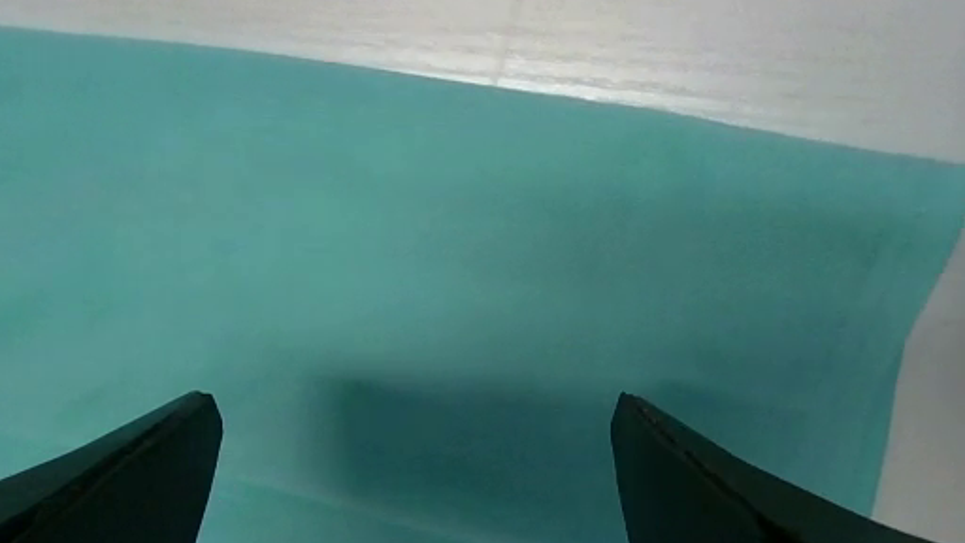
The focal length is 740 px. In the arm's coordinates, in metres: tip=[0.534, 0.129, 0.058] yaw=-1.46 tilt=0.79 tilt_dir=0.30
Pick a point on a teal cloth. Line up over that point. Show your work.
Teal cloth: pixel (417, 279)
Going straight down, the gripper lands at: (453, 374)
Gap right in the picture ≈ -0.009 m
Gap up in the picture ≈ 0.024 m
Picture right, in the arm's axes = (cos(yaw), sin(yaw)) = (cos(-1.46), sin(-1.46)) = (0.111, -0.994)
Picture up, in the arm's axes = (-sin(yaw), cos(yaw)) = (0.994, 0.111)
Move = gap right * picture right + gap up * picture up = -0.009 * (0.111, -0.994) + 0.024 * (0.994, 0.111) = (0.023, 0.012) m
Target = tip + move = (0.534, 0.129) + (0.023, 0.012) = (0.557, 0.141) m
Distance to move = sqrt(0.023^2 + 0.012^2) = 0.026 m
Lined up before the move (within 0.02 m)? 0.026 >= 0.02, so no
